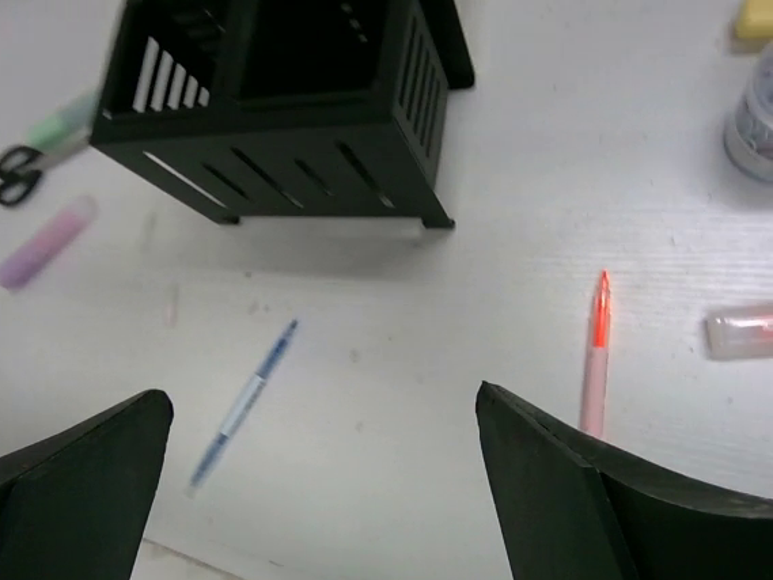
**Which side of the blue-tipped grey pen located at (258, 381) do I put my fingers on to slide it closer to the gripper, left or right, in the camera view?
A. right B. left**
B

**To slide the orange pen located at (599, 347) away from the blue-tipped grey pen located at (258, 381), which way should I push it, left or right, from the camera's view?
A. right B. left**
A

